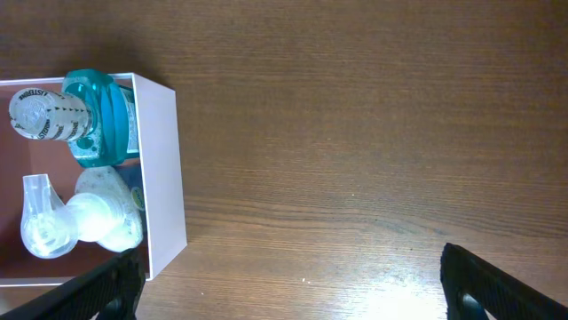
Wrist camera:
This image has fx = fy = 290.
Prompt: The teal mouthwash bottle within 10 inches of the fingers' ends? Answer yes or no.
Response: Yes

